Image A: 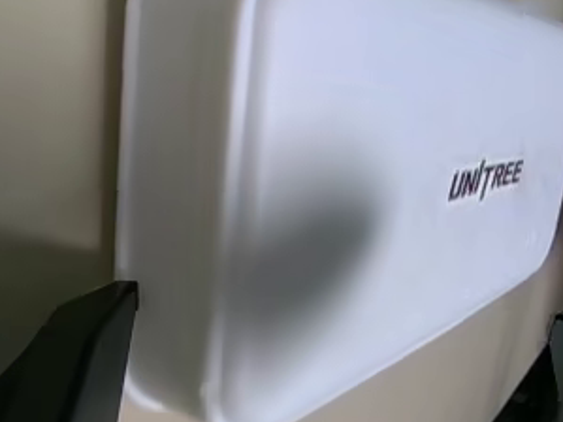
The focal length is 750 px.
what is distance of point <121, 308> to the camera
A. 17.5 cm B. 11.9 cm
B
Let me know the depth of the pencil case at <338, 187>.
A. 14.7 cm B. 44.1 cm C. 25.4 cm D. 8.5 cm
A
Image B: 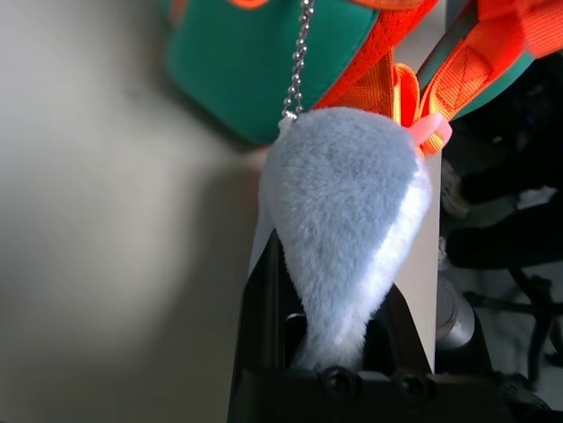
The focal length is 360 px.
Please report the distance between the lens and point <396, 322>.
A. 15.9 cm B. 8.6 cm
B
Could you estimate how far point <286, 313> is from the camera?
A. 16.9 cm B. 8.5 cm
B
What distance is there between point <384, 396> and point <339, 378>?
0.8 cm.
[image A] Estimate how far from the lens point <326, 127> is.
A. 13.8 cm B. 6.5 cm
A
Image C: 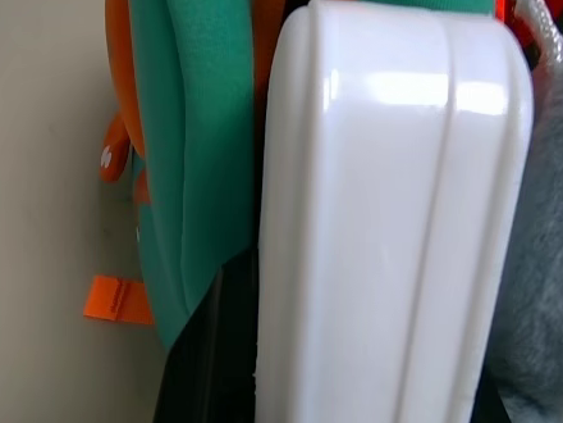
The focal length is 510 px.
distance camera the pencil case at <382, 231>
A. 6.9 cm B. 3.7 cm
A
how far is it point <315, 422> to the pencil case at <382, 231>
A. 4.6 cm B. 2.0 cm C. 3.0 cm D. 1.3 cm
C
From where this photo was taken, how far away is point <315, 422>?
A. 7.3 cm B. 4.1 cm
A
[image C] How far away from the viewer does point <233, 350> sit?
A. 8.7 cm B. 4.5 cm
A
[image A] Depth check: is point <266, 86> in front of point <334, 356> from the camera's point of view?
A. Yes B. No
A
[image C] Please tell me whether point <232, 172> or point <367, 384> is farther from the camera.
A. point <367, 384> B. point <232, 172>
B
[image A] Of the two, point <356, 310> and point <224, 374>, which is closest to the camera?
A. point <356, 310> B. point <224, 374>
B
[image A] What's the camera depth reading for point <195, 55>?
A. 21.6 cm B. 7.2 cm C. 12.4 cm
C
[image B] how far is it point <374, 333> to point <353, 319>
0.9 cm.
